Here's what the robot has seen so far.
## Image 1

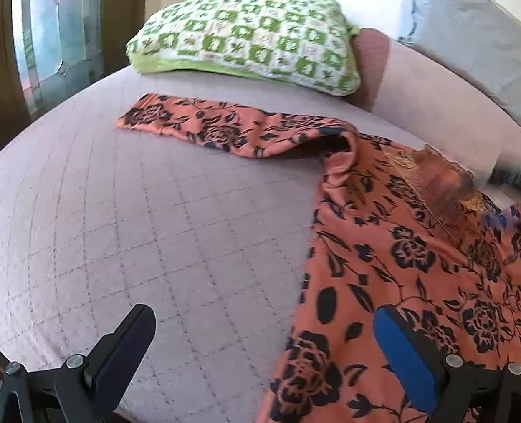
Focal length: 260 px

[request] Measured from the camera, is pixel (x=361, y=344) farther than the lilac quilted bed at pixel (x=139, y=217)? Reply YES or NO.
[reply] NO
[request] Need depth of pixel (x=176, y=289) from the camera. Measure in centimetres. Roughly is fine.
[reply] 18 cm
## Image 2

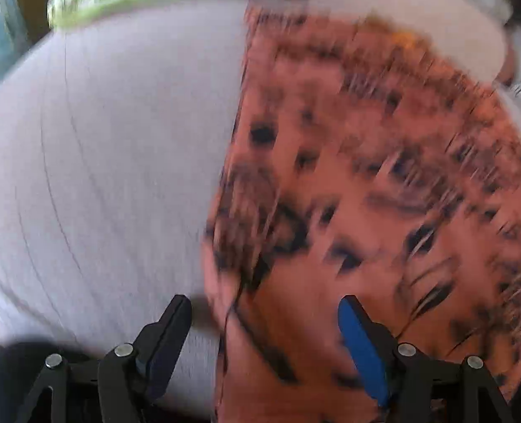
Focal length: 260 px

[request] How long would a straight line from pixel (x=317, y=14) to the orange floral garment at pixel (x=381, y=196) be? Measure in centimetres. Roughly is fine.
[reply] 35 cm
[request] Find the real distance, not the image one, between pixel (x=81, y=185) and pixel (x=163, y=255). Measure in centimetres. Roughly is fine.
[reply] 8 cm
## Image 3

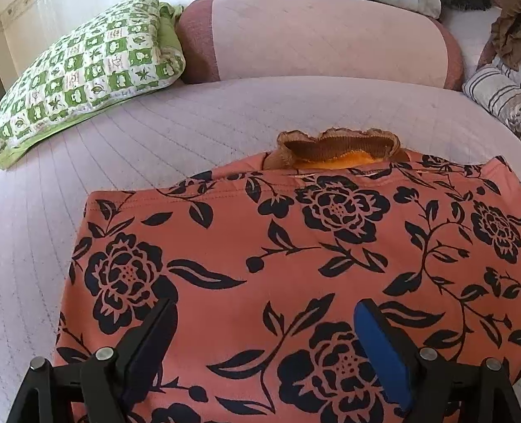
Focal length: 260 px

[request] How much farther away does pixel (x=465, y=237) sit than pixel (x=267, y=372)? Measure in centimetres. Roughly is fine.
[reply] 6 cm
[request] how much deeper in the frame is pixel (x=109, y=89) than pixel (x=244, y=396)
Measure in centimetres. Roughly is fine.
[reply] 28 cm
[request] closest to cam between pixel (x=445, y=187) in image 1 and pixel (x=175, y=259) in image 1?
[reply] pixel (x=175, y=259) in image 1
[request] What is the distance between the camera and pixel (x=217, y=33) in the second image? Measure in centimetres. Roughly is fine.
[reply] 26 cm
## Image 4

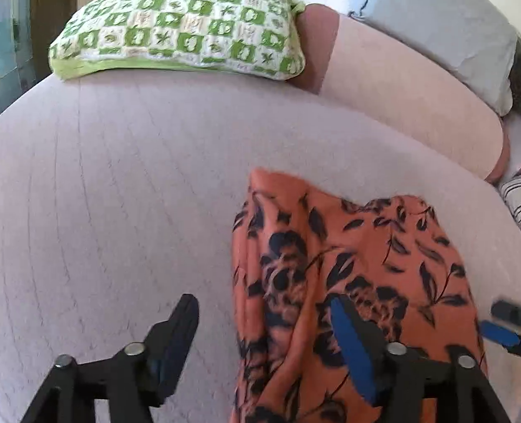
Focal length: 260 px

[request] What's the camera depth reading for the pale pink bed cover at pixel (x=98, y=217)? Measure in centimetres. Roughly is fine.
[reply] 17 cm
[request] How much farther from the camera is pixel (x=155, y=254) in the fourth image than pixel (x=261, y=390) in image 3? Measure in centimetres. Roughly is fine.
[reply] 5 cm
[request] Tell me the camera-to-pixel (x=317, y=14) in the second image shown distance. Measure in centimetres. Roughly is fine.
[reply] 31 cm
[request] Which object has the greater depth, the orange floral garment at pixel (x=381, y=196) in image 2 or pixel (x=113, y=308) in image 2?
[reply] the orange floral garment at pixel (x=381, y=196) in image 2
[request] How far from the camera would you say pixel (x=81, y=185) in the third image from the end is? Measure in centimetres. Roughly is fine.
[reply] 14 cm
